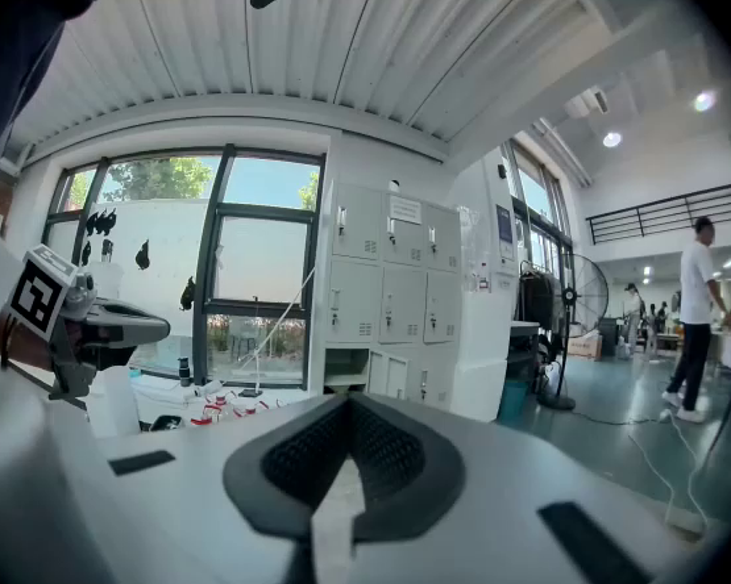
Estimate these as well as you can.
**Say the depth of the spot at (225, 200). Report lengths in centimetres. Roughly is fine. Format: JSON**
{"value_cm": 143}

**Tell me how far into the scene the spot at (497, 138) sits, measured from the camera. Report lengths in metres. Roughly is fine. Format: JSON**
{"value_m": 1.32}

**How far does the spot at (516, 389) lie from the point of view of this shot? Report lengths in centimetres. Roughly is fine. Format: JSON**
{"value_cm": 129}

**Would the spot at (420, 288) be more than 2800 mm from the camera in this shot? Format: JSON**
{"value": false}

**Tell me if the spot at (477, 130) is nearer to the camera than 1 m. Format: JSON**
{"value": false}

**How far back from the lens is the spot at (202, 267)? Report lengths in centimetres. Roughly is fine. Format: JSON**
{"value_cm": 127}

